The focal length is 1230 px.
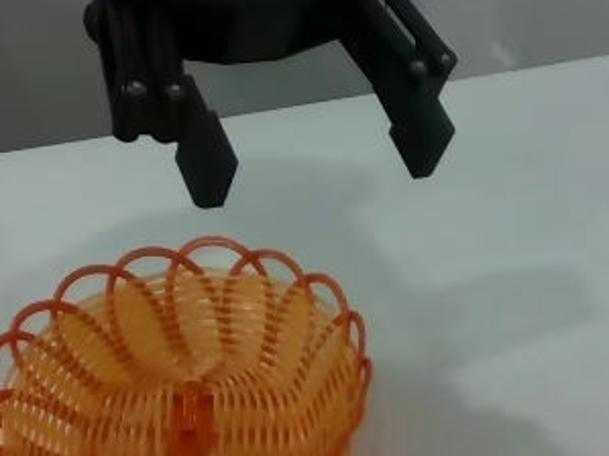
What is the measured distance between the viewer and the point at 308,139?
755 millimetres

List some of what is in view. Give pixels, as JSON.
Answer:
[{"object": "basket", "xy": [176, 418]}]

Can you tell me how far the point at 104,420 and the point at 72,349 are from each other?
32 mm

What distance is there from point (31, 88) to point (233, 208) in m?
1.31

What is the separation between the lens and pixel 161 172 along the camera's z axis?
0.72m

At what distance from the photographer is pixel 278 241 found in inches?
25.33

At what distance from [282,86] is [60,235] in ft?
4.33

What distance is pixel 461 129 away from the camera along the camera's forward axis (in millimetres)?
756

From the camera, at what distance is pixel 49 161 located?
2.438 feet

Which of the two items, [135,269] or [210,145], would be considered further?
[135,269]

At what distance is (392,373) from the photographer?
53.6 cm

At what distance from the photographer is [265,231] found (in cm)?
65.3

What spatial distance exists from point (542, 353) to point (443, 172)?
0.19 m

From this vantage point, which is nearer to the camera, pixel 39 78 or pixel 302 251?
pixel 302 251

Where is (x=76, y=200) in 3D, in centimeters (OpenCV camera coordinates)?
(-12.8, -1.5, 69.5)

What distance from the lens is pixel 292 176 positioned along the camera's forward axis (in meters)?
0.71

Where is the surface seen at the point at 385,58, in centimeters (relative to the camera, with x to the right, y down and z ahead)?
(2.6, -5.4, 39.3)

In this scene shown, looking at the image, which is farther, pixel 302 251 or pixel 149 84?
pixel 302 251
